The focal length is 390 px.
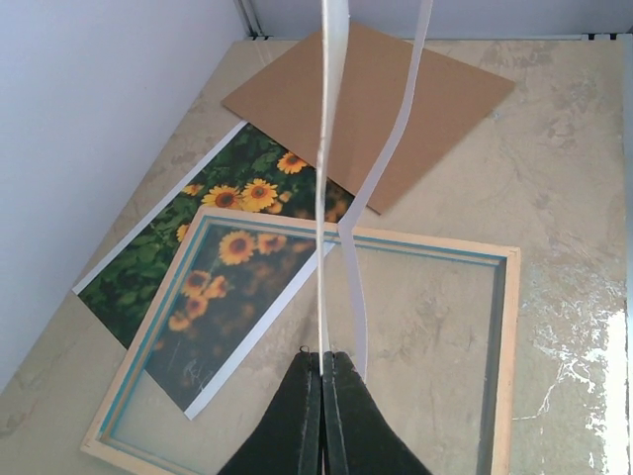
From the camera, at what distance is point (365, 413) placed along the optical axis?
0.064 meters

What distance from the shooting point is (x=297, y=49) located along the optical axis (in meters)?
0.757

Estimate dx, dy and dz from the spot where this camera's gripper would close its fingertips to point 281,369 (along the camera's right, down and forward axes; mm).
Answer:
(-43, 117, 348)

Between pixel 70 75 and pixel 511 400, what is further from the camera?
pixel 70 75

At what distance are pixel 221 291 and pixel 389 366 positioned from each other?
0.781 ft

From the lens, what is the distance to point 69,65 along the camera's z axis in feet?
1.711

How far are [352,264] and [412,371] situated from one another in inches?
5.75

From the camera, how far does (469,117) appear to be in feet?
1.878

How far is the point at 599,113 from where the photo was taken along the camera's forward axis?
527 mm

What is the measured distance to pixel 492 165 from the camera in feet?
1.711

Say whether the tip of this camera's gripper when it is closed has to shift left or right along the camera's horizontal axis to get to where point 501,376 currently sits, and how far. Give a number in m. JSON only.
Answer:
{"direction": "right", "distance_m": 0.180}

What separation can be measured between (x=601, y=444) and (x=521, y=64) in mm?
534

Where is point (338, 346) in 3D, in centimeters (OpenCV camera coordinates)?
(2.4, 12.4, 44.4)

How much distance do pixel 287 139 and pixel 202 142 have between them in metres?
0.162

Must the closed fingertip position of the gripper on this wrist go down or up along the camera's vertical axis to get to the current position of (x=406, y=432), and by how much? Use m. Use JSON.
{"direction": "down", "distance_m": 0.160}

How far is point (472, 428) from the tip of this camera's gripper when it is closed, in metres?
0.349

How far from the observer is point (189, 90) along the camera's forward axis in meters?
0.738

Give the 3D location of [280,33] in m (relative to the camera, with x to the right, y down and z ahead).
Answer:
(-0.085, -0.465, 0.869)

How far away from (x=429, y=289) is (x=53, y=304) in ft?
1.737

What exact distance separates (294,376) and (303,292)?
411 mm

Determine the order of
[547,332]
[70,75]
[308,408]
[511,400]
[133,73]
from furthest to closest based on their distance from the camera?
[133,73] → [70,75] → [547,332] → [511,400] → [308,408]

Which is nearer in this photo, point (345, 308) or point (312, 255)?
point (345, 308)

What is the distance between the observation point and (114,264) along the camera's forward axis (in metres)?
0.582

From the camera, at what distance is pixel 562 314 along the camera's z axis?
0.408 m

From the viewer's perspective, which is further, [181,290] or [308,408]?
[181,290]

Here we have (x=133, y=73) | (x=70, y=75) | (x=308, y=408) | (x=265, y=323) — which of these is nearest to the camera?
(x=308, y=408)

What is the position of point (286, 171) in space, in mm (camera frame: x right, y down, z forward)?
(-49, -104, 599)
